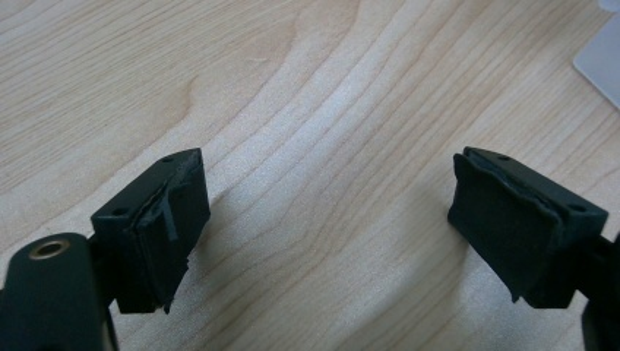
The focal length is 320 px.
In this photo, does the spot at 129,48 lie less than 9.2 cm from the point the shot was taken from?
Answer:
Nope
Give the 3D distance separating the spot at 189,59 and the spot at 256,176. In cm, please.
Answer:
6.0 cm
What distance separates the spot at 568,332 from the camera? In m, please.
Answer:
0.088 m
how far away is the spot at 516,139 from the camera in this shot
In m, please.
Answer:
0.113 m
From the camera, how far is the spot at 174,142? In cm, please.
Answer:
11.2 cm
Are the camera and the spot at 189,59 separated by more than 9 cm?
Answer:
Yep
